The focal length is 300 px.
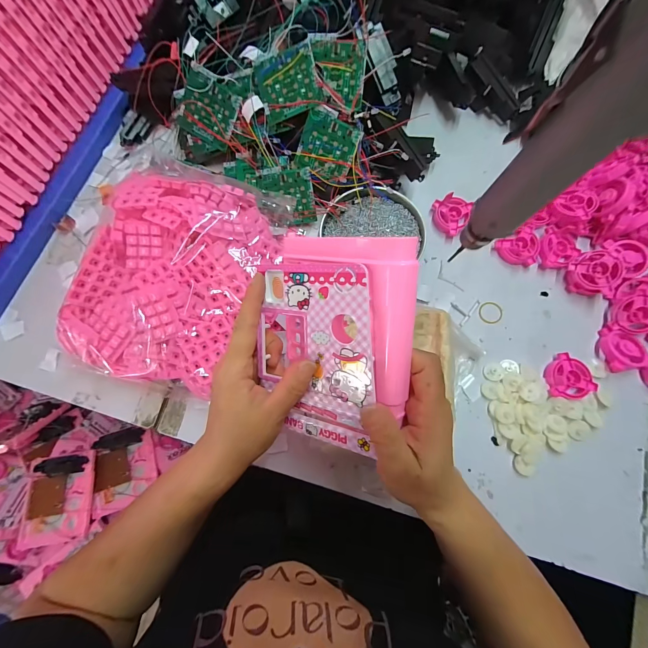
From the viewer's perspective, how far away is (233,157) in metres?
0.41

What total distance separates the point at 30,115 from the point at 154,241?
0.788ft

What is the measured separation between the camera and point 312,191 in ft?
1.30

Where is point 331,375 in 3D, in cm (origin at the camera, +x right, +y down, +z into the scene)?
(0.6, 3.9, 22.6)

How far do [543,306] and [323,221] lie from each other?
31.1 centimetres

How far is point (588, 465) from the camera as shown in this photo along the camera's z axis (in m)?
0.35

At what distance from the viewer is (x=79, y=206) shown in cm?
43.5

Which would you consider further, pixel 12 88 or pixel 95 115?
pixel 95 115

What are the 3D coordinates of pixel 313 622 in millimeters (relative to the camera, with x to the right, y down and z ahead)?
(-8, 209, 210)

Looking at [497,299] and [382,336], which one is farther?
[497,299]

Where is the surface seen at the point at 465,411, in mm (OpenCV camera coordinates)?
(175, 108, 369)

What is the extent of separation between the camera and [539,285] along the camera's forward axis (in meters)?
0.40

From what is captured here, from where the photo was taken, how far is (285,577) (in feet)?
0.81

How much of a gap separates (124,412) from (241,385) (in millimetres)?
234

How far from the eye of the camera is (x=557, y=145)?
0.488 feet

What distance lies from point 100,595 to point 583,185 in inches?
26.60

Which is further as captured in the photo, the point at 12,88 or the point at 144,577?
the point at 12,88

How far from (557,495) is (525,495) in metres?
0.04

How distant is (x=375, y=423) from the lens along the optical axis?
0.20 metres

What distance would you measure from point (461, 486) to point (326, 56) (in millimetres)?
472

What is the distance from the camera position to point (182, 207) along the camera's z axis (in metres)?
0.33

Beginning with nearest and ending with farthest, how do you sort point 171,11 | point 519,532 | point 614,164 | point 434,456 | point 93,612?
point 434,456
point 93,612
point 519,532
point 614,164
point 171,11

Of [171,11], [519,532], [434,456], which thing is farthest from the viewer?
[171,11]
